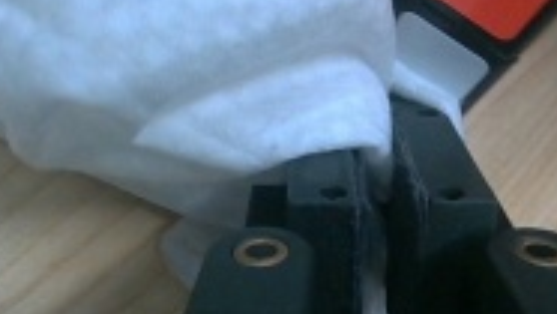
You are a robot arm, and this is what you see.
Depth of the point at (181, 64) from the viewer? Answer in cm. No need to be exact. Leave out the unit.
8
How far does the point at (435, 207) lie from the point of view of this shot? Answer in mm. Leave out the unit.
72
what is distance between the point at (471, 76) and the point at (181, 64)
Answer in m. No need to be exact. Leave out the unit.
0.04
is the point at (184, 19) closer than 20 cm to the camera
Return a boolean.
true
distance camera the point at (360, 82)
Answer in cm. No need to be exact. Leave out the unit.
8
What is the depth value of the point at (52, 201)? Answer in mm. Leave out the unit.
101
